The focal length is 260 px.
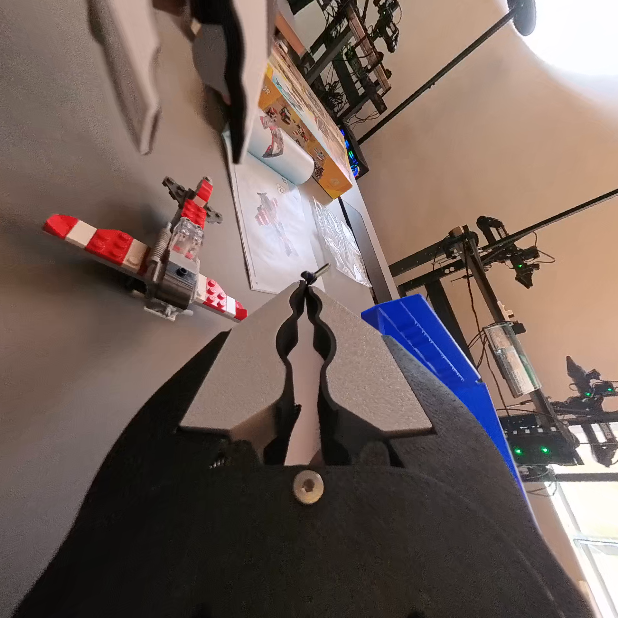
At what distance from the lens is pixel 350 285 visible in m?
0.42

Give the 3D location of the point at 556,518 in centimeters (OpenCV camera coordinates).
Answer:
(184.6, 156.3, 193.3)

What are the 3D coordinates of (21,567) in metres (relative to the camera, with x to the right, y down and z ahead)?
(-0.105, 0.094, 0.094)

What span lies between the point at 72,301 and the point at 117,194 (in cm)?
8.4

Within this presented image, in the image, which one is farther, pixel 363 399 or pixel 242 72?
pixel 242 72

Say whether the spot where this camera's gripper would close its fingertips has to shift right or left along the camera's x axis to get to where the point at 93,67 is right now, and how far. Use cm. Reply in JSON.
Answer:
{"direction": "left", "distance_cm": 16.3}

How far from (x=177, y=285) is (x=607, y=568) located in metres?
3.27

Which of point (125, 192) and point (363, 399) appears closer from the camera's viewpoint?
point (363, 399)

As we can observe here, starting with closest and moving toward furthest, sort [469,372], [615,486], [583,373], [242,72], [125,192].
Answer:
[242,72], [125,192], [469,372], [583,373], [615,486]

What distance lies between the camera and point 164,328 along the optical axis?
166 millimetres

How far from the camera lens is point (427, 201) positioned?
258.5 cm

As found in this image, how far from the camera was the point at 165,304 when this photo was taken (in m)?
0.13

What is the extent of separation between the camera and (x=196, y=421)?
0.215ft

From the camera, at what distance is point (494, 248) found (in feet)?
4.67

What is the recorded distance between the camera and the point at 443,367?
42.3 cm

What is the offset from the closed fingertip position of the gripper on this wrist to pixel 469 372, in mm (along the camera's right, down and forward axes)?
(267, 120, 276)

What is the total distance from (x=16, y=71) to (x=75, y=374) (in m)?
0.19

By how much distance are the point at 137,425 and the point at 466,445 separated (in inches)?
3.18

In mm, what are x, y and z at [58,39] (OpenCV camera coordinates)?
(-178, -192, 184)

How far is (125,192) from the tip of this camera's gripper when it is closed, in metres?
0.14

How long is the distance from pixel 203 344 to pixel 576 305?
2.70 m

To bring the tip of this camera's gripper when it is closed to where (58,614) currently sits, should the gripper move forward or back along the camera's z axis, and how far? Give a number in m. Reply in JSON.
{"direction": "back", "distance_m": 0.116}

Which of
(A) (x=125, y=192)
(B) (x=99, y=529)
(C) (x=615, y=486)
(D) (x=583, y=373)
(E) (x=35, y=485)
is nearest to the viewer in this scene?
(B) (x=99, y=529)

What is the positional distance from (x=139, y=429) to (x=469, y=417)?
0.08m

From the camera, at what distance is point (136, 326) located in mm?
154

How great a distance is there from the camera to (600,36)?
6.185ft

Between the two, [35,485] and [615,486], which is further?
[615,486]
